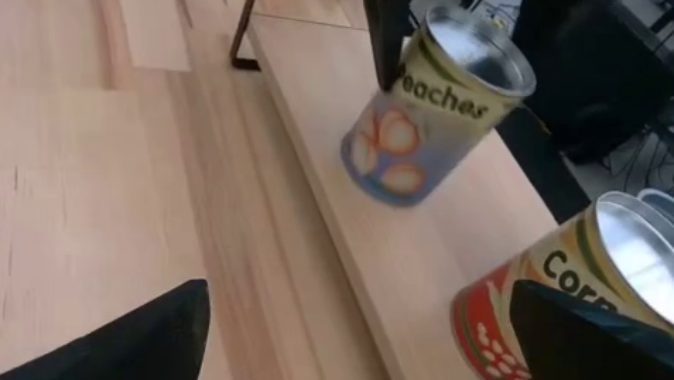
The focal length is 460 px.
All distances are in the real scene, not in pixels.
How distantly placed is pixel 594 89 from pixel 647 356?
2.388 meters

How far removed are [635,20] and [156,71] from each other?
2435 mm

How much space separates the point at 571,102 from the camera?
220.7 cm

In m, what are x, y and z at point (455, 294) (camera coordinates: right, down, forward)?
(0.070, 0.062, 0.268)

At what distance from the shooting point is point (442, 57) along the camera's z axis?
0.222m

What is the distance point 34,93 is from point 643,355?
1.059 ft

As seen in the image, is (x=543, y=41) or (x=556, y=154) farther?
(x=556, y=154)

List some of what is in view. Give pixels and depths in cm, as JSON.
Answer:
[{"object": "shelf", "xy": [442, 266], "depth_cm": 27.7}]

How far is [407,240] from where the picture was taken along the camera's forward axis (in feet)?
0.908

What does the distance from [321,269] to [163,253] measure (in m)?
0.099

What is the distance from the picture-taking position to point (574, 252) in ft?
0.663

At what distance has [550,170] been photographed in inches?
81.84

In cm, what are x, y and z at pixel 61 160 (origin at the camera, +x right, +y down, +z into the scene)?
(-15.9, -1.7, 25.9)

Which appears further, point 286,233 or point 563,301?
point 286,233

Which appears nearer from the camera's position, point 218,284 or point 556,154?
point 218,284

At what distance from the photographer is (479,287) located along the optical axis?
0.810 ft

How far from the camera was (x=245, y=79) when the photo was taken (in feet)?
1.209

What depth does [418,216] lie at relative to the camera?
293mm
